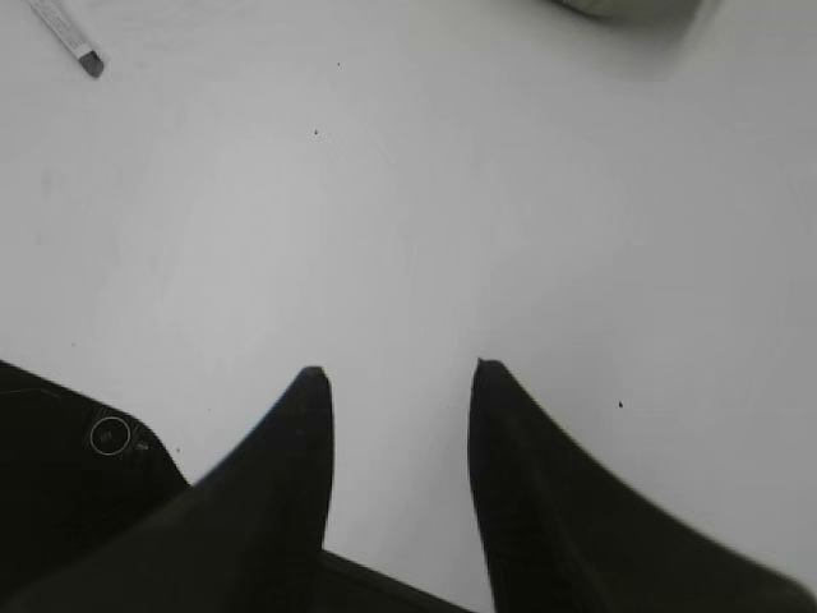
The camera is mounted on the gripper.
The eraser @ (70, 40) right of the gripper? True or false? False.
Tell me whether the jaws would still fall short of the eraser @ (70, 40) once pushed 0.21 m along their axis. True or false? True.
Tell me the up/down offset of the eraser @ (70, 40) relative to the end effector's line of sight in the wrist image. (Unit: m) Roughly is fine. up 0.05
